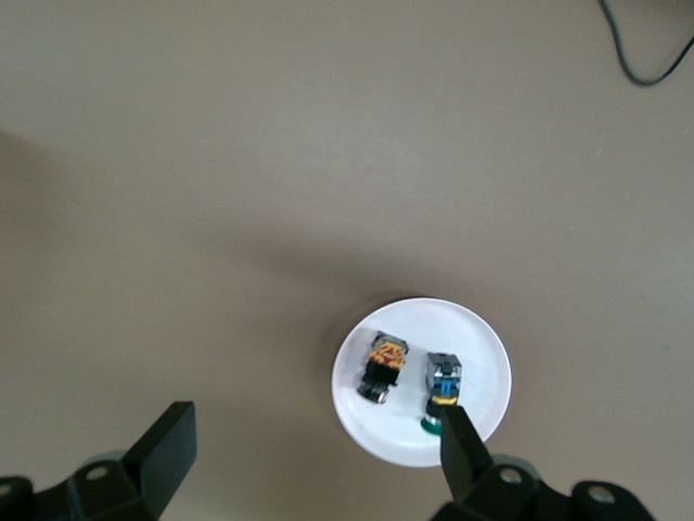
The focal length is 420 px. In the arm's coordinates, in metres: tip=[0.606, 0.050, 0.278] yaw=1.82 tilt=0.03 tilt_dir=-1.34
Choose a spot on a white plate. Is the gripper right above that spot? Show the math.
White plate: at (477, 337)
Spot straight below the gripper: (345, 288)
Offset right in the picture: about 0.139 m
Offset up in the picture: about -0.052 m
Picture right, in the arm's axes = (cos(yaw), sin(yaw)) = (cos(1.82), sin(1.82)) = (-0.247, 0.969)
Picture up, in the arm's axes = (-sin(yaw), cos(yaw)) = (-0.969, -0.247)
Move = offset right * picture right + offset up * picture up = 0.139 * (-0.247, 0.969) + (-0.052) * (-0.969, -0.247) = (0.016, 0.148) m
Target = tip + move = (0.606, 0.050) + (0.016, 0.148) = (0.622, 0.198) m
Length of the move = sqrt(0.016^2 + 0.148^2) = 0.149 m
Lined up (within 0.02 m)? 0.149 >= 0.02, so no
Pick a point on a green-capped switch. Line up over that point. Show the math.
Green-capped switch: at (440, 385)
Spot straight below the gripper: (345, 288)
Offset right in the picture: about 0.096 m
Offset up in the picture: about -0.095 m
Picture right, in the arm's axes = (cos(yaw), sin(yaw)) = (cos(1.82), sin(1.82)) = (-0.247, 0.969)
Picture up, in the arm's axes = (-sin(yaw), cos(yaw)) = (-0.969, -0.247)
Move = offset right * picture right + offset up * picture up = 0.096 * (-0.247, 0.969) + (-0.095) * (-0.969, -0.247) = (0.068, 0.116) m
Target = tip + move = (0.606, 0.050) + (0.068, 0.116) = (0.674, 0.166) m
Length of the move = sqrt(0.068^2 + 0.116^2) = 0.134 m
Lined up before moving (within 0.02 m)? 0.134 >= 0.02, so no
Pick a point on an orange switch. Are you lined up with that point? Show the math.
Orange switch: at (383, 366)
Spot straight below the gripper: (345, 288)
Offset right in the picture: about 0.038 m
Offset up in the picture: about -0.074 m
Picture right, in the arm's axes = (cos(yaw), sin(yaw)) = (cos(1.82), sin(1.82)) = (-0.247, 0.969)
Picture up, in the arm's axes = (-sin(yaw), cos(yaw)) = (-0.969, -0.247)
Move = offset right * picture right + offset up * picture up = 0.038 * (-0.247, 0.969) + (-0.074) * (-0.969, -0.247) = (0.062, 0.055) m
Target = tip + move = (0.606, 0.050) + (0.062, 0.055) = (0.668, 0.105) m
Length of the move = sqrt(0.062^2 + 0.055^2) = 0.083 m
Lined up (within 0.02 m)? 0.083 >= 0.02, so no
